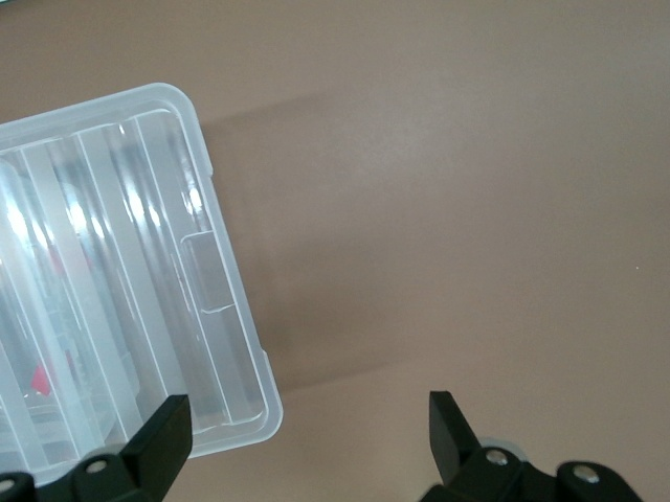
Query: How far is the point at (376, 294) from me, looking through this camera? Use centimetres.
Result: 61.4 cm
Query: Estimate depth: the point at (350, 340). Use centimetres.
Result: 62.5 cm
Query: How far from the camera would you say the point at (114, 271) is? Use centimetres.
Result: 55.5 cm
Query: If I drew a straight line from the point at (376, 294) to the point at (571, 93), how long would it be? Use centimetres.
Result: 40.0 cm
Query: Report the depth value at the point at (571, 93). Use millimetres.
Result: 570 mm
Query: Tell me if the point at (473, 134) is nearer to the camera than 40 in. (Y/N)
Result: Y
